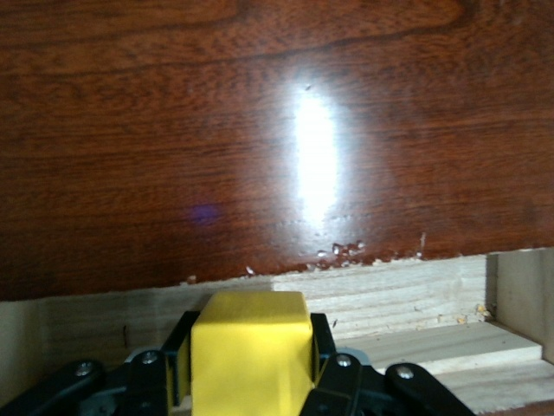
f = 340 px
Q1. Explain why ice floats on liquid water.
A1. Ice is less dense than liquid water because water expands as it freezes.

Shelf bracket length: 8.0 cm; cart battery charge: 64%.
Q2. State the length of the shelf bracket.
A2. 8.0 cm

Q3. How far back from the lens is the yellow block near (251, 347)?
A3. about 13.4 centimeters

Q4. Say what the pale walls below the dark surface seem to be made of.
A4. Unfinished, light-coloured wood

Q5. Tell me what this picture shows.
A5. A yellow block sits between black gripper fingers over a pale wooden compartment, beside a glossy reddish-brown wooden surface.

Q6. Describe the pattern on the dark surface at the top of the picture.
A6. It has dark streaks of wood grain running mostly from side to side.

